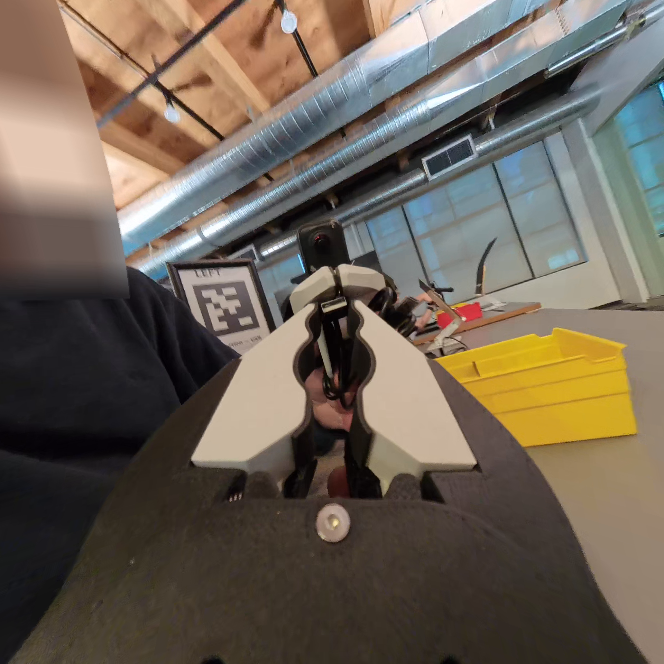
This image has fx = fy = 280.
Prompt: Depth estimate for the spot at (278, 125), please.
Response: 2.56 metres

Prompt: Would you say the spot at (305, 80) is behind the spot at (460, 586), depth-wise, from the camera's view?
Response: Yes

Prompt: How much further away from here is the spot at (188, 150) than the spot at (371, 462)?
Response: 3.09 metres

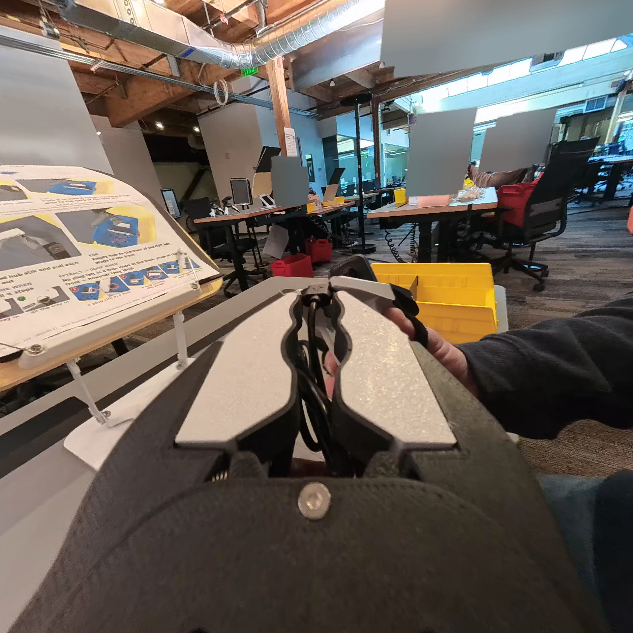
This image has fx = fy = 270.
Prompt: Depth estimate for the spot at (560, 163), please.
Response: 1.77 metres

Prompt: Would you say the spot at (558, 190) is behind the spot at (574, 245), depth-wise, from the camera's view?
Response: No

